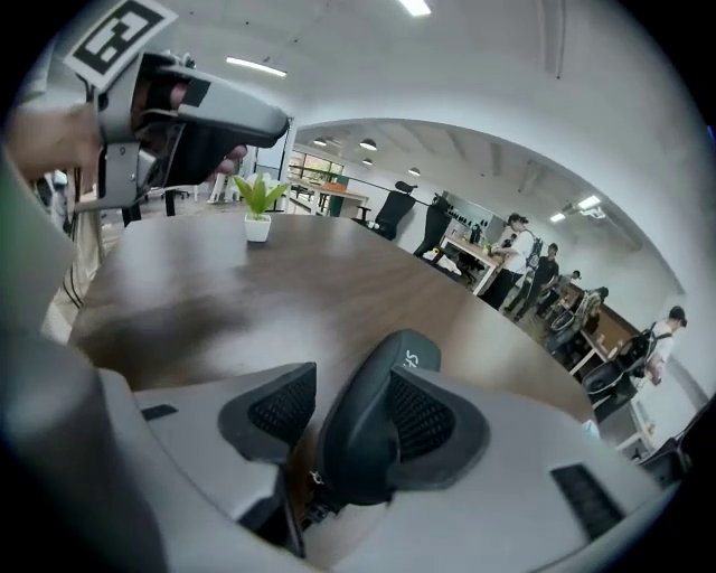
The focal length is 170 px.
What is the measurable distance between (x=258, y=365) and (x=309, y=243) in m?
0.32

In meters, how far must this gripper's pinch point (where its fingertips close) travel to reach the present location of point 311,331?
0.10

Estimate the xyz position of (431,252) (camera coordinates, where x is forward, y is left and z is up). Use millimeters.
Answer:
(1840, -882, 338)

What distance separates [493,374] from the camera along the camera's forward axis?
0.709 feet

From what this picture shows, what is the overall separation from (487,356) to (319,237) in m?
0.48

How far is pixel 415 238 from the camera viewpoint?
223.7cm

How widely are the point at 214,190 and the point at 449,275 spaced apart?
477.7 cm

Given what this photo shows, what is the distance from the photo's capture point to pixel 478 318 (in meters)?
0.36

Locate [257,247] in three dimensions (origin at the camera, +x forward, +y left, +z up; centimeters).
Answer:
(31.2, 19.8, 6.9)

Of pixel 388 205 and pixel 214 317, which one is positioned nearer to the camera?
pixel 214 317

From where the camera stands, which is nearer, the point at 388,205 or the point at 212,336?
the point at 212,336

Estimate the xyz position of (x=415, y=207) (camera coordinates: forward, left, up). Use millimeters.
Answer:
(2119, -825, 1009)

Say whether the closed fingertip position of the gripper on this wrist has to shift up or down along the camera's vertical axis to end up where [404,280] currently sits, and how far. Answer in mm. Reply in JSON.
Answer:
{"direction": "up", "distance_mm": 56}

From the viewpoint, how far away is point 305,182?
83.81 inches

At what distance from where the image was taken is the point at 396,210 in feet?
7.03

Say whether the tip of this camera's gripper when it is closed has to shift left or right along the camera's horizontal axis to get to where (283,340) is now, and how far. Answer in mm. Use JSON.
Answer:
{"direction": "left", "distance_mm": 72}

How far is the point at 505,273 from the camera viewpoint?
2.09 meters

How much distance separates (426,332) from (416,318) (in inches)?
1.32

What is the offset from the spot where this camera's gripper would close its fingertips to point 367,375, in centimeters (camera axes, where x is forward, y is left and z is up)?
(1.7, -1.7, -2.2)

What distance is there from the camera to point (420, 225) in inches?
84.68

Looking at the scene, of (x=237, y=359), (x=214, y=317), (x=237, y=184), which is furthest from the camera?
(x=237, y=184)

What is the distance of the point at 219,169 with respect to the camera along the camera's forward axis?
0.414 feet

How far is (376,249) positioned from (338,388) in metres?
0.44

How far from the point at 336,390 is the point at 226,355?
11.3cm

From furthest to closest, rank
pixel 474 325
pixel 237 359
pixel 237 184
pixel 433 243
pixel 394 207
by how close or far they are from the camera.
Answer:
pixel 394 207, pixel 433 243, pixel 474 325, pixel 237 184, pixel 237 359

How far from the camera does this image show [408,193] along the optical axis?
2063 millimetres
